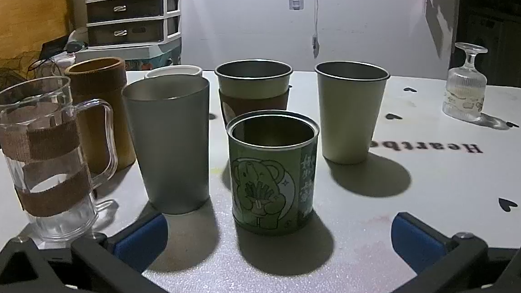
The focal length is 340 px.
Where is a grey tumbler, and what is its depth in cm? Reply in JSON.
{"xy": [167, 110], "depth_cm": 24.0}
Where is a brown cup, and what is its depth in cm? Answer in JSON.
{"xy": [97, 78], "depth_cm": 30.1}
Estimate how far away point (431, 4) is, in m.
1.16
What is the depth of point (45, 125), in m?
0.21
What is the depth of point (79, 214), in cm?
24.6
